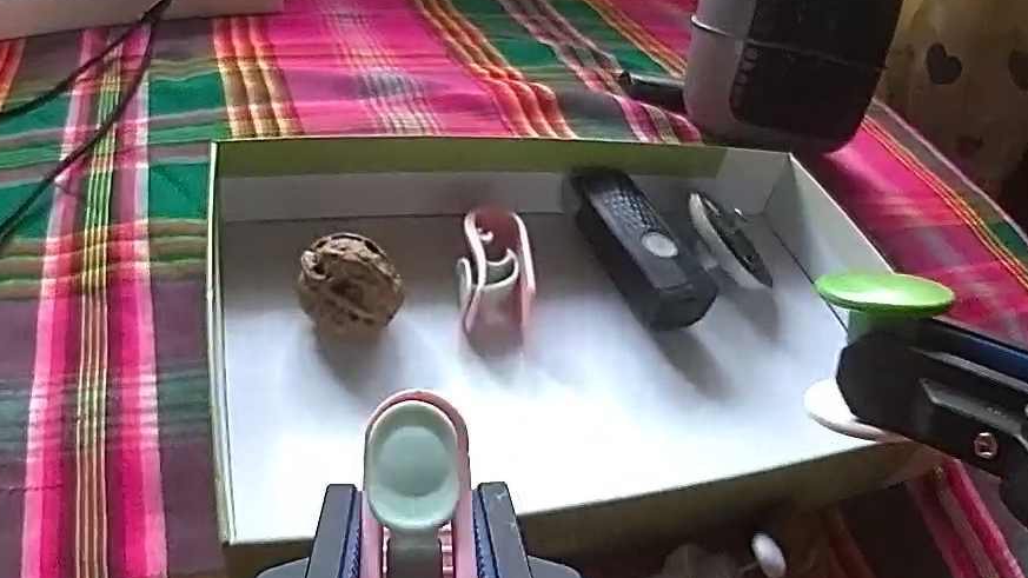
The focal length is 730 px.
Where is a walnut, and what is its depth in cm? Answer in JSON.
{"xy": [350, 285], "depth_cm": 20.7}
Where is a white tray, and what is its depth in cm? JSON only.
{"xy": [651, 417], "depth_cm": 21.5}
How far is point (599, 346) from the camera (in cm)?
23.4
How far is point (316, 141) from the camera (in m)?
0.238
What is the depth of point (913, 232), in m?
0.331
